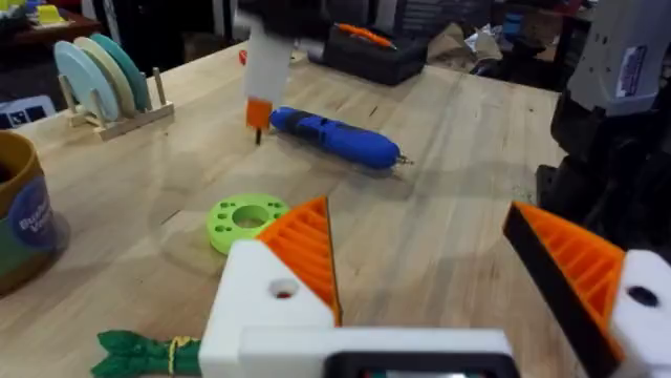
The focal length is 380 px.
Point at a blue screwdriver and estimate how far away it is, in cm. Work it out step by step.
Location: (354, 143)
Endpoints: (336, 153), (346, 123)
Size in the image = √((346 - 336)² + (153 - 123)²) = 32 px
Actual size ≈ 4.4 cm
Distance = focal length × actual size / size in the image = 380 × 4.4 / 32 = 52.3 cm
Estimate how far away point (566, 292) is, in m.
0.152
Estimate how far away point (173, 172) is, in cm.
48.7
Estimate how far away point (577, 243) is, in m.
0.167
